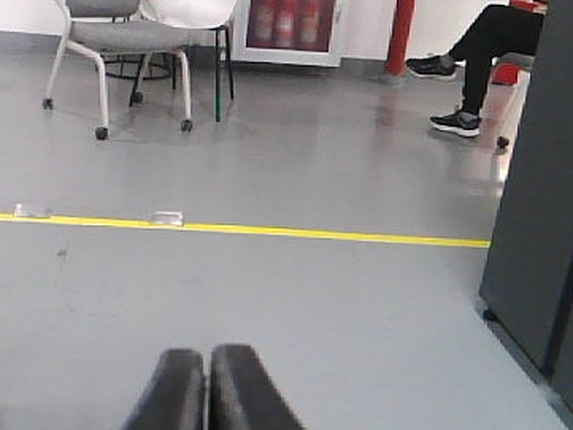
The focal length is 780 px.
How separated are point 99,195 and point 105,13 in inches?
48.25

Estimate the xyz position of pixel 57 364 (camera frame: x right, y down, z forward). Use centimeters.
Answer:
(-51.4, 33.7, 173.1)

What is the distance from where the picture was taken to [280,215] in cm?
274.8

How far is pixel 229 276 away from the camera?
225.5 cm

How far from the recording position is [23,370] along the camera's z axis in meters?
1.69

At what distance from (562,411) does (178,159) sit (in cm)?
183.3

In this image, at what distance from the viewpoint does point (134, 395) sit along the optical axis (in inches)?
65.53

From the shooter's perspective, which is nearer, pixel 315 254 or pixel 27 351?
pixel 27 351

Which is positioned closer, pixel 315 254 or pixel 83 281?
pixel 83 281

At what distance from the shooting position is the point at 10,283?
205.1 centimetres

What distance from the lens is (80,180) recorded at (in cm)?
282.9

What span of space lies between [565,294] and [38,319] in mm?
1232

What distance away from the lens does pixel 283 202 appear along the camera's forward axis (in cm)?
287.0

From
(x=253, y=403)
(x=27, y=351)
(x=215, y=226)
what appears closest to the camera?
(x=253, y=403)

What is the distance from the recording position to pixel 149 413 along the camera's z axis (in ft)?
0.31

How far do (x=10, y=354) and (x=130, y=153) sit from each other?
1.55 m

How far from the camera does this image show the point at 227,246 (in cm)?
244.4

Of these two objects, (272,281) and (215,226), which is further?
(215,226)

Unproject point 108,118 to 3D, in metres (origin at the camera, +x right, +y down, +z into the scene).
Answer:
(-0.812, -0.443, 3.514)

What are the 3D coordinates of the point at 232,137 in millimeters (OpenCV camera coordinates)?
(-247, -355, 3559)

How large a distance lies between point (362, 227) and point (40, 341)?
1.27 metres

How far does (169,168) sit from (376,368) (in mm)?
1441

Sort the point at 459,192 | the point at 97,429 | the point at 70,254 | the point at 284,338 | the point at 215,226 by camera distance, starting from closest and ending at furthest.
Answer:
the point at 97,429 < the point at 284,338 < the point at 70,254 < the point at 215,226 < the point at 459,192
